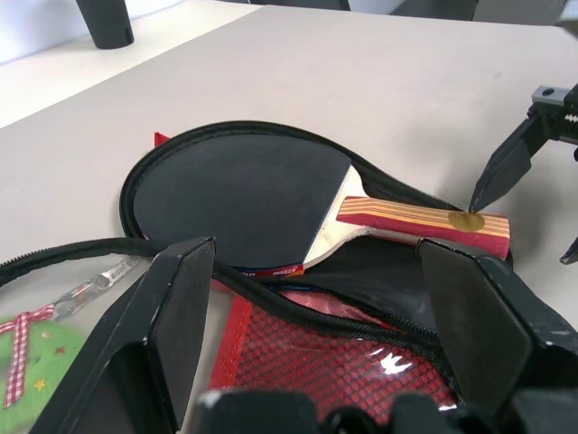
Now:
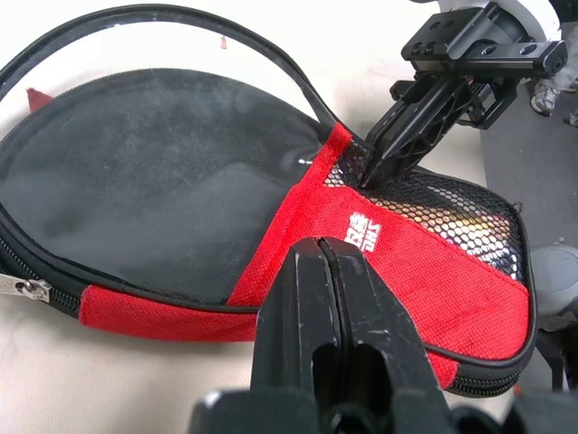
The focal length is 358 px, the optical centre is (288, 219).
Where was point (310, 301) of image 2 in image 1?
on the gripper
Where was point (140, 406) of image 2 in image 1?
out of view
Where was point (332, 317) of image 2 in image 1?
on the gripper
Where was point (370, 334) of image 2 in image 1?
on the gripper
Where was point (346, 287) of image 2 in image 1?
on the gripper
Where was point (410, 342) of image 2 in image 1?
on the gripper
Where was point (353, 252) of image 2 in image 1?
on the gripper
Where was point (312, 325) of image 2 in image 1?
on the gripper
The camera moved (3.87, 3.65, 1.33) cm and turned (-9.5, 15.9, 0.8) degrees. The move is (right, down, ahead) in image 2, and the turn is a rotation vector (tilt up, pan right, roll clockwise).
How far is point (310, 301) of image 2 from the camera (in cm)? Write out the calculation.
Same point in image 1: it moves with the camera, so can't triangulate
Depth by eye ≈ 6.6 cm
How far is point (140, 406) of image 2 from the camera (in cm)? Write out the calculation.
Same point in image 1: out of view, so can't triangulate
Depth by eye ≈ 15.4 cm
